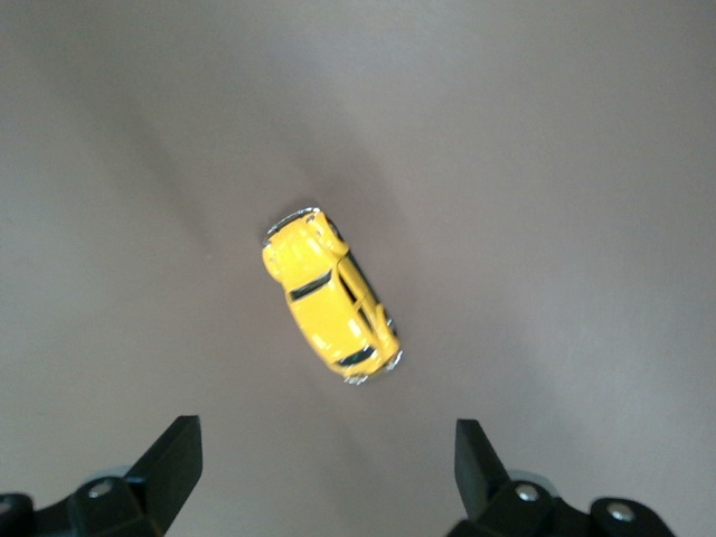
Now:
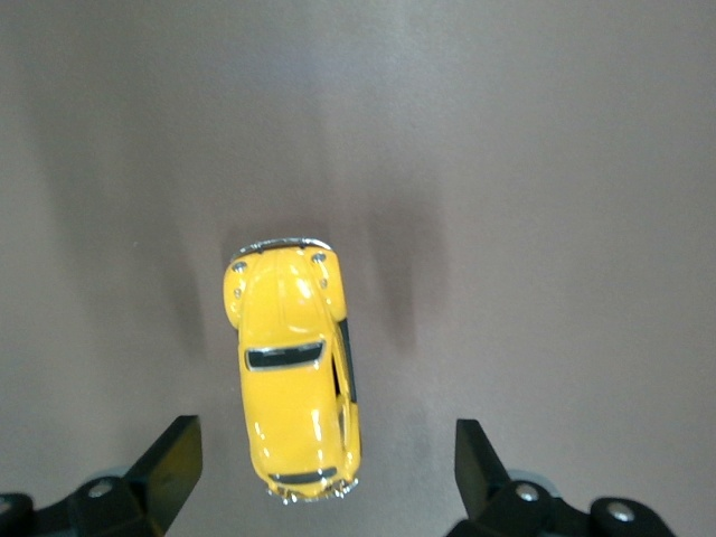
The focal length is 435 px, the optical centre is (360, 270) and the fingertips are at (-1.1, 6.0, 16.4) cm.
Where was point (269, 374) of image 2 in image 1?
[304, 300]
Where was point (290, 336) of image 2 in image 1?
[310, 274]
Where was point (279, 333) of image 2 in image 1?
[303, 275]
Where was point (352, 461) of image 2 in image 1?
[388, 341]
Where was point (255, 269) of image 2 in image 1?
[277, 241]
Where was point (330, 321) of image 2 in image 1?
[332, 256]
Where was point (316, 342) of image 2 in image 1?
[326, 272]
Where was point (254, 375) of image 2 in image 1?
[296, 304]
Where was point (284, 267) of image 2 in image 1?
[294, 233]
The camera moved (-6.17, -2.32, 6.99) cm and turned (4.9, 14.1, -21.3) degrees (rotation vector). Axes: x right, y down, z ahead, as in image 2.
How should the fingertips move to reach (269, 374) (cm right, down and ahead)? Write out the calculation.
Same point in image 1: (304, 300)
Lens distortion: small
With the camera's turn undone = (304, 300) rotated by (-4.9, -14.1, 21.3) degrees = (176, 295)
Shift in x = 176 - 269 = -93 px
Pixels from centre = 176 - 360 = -184 px
Depth = (focal length * move right - pixels from centre * move ahead) / shift = (435 * (-6.17) - (-184) * 6.99) / (-93) = (-2683.95 - (-1286.16)) / (-93) = -1397.79 / (-93) = 15.0 cm
Right of the camera = (x - centre x) * depth / focal length = (269 - 360) * 15.0 / 435 = -3.1 cm
Down from the camera = (y - centre y) * depth / focal length = (374 - 270) * 15.0 / 435 = 3.6 cm
Offset = (right, down, depth) - fingertips = (-3.1, 3.6, 15.0) - (-1.1, 6.0, 16.4) = (-2.0, -2.4, -1.4) cm
Is that point where the fingertips would close? no
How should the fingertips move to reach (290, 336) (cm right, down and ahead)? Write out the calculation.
Same point in image 1: (310, 274)
Lens distortion: small
With the camera's turn undone = (310, 274) rotated by (-4.9, -14.1, 21.3) degrees = (193, 272)
Shift in x = 193 - 290 = -97 px
Pixels from centre = 193 - 360 = -167 px
Depth = (focal length * move right - pixels from centre * move ahead) / shift = (435 * (-6.17) - (-167) * 6.99) / (-97) = (-2683.95 - (-1167.33)) / (-97) = -1516.62 / (-97) = 15.6 cm
Right of the camera = (x - centre x) * depth / focal length = (290 - 360) * 15.6 / 435 = -2.5 cm
Down from the camera = (y - centre y) * depth / focal length = (336 - 270) * 15.6 / 435 = 2.4 cm
Offset = (right, down, depth) - fingertips = (-2.5, 2.4, 15.6) - (-1.1, 6.0, 16.4) = (-1.4, -3.6, -0.8) cm
Is that point where the fingertips would close? no
